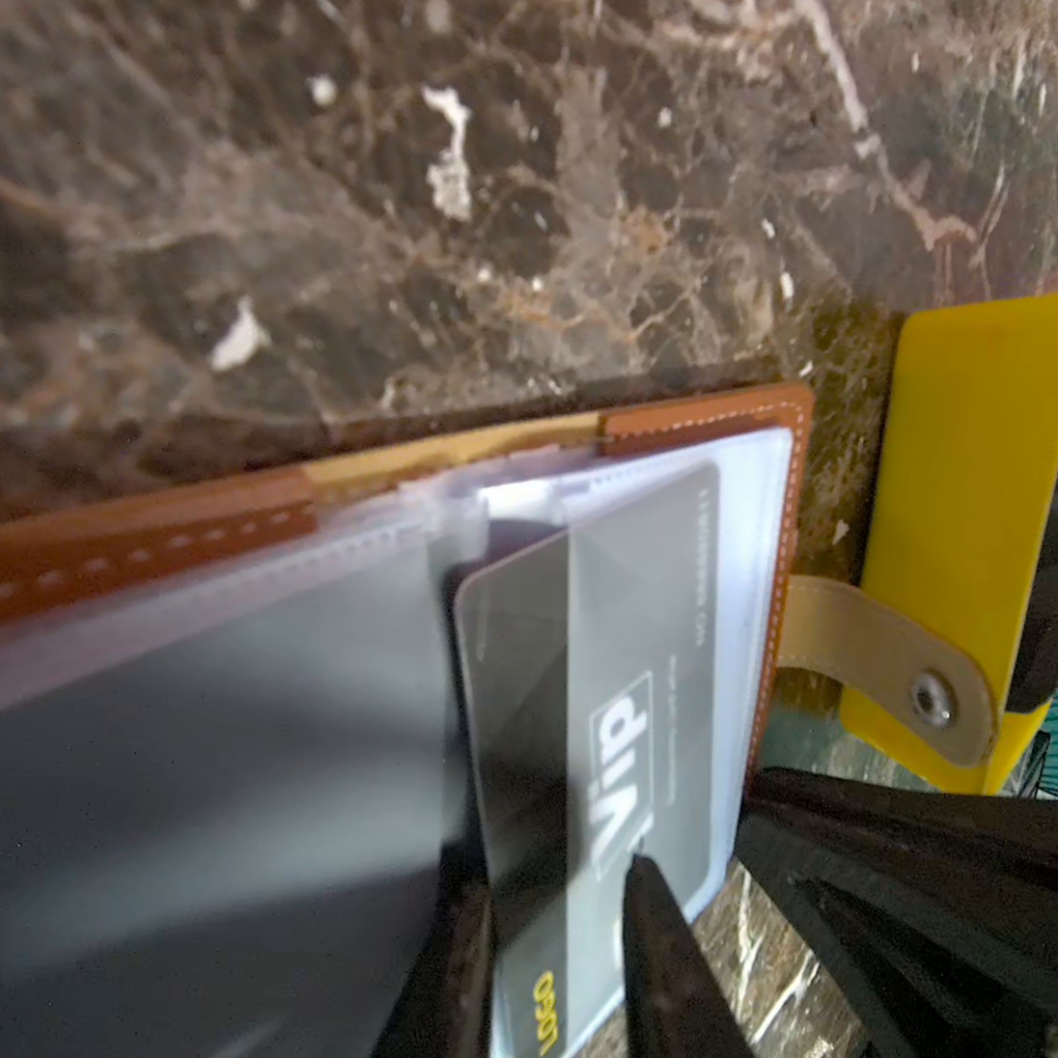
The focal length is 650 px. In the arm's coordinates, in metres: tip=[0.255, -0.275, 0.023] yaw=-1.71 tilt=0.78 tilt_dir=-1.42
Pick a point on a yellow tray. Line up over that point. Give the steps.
Yellow tray: at (958, 524)
Going straight down, the gripper lands at: (538, 891)
Offset right in the image ≈ 0.126 m
Offset up in the image ≈ 0.031 m
Image right, in the arm's axes = (cos(yaw), sin(yaw)) = (cos(-1.71), sin(-1.71)) = (-0.139, -0.990)
Image up, in the arm's axes = (-sin(yaw), cos(yaw)) = (0.990, -0.139)
Move = offset right × image right + offset up × image up = 0.126 × (-0.139, -0.990) + 0.031 × (0.990, -0.139) = (0.013, -0.129) m
New position = tip + move = (0.255, -0.275) + (0.013, -0.129) = (0.268, -0.404) m
Distance to move = √(0.013² + (-0.129)²) = 0.130 m
Already lined up (within 0.02 m)? 0.130 ≥ 0.02, so no
